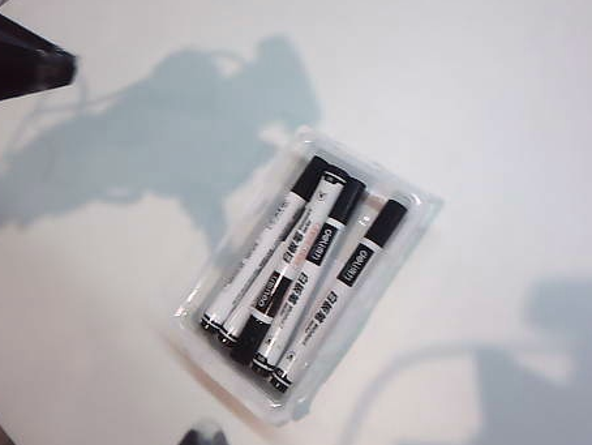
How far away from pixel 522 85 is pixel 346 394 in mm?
236

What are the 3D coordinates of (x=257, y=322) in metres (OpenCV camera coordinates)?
(-0.026, 0.066, 0.394)

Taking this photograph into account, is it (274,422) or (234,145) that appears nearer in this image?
(274,422)

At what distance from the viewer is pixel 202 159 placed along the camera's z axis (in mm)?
457

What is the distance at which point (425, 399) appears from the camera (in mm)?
374

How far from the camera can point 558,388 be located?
0.357 meters

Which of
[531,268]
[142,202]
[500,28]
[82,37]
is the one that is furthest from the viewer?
[82,37]

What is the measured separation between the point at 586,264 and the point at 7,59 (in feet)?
1.092

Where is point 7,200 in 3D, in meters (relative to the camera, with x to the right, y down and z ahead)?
(-0.248, -0.019, 0.496)

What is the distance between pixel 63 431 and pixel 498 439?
0.295 m

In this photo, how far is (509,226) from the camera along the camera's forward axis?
1.268ft

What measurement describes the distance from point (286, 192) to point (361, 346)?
4.74 inches

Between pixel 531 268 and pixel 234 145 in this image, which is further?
pixel 234 145

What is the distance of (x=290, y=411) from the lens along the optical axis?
1.272 ft

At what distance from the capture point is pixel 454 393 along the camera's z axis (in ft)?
1.215

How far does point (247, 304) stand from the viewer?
40.0 centimetres

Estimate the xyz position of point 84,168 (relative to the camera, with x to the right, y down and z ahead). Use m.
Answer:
(-0.176, -0.044, 0.484)

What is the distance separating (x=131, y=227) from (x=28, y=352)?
12.4cm

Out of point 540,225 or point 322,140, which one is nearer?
point 540,225

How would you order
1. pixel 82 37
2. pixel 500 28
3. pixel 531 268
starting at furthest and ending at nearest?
pixel 82 37, pixel 500 28, pixel 531 268

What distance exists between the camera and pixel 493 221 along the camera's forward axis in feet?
1.280

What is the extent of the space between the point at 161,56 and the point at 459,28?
0.239m

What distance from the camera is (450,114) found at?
0.415 m
